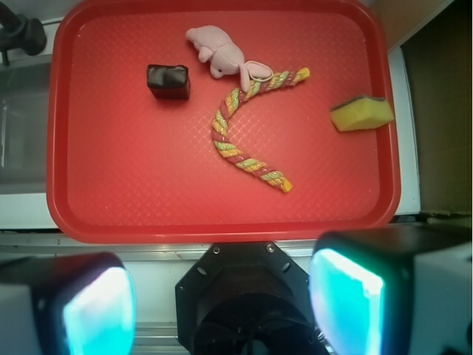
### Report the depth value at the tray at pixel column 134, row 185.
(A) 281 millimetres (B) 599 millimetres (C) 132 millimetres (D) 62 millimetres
(A) 281 millimetres

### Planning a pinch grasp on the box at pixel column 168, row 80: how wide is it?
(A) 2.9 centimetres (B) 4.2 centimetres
(B) 4.2 centimetres

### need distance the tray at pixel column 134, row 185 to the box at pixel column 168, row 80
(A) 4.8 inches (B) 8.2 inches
(A) 4.8 inches

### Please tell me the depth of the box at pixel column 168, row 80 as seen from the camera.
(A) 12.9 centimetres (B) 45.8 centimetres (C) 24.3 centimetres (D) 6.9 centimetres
(C) 24.3 centimetres

